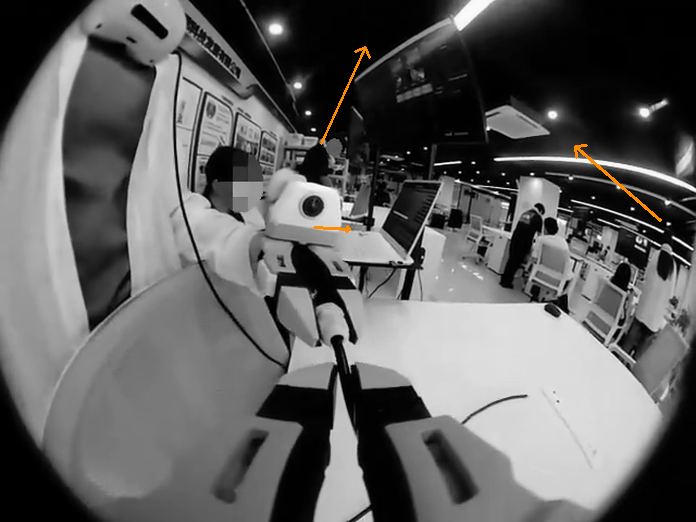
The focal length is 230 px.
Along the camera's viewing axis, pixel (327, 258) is 21.2 cm out.
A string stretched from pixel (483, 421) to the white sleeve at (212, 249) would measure 52.4 cm.
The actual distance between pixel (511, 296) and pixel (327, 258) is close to 333.1 cm.
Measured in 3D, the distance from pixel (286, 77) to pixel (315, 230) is 348.4 cm.
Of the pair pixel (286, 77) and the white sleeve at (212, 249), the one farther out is pixel (286, 77).
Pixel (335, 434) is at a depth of 27.3 cm.
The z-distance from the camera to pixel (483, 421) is 28.5 cm.
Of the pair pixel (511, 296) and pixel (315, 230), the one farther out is pixel (511, 296).
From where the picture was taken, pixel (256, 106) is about 235.7 cm away.
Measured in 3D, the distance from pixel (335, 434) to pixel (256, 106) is 335.8 cm.
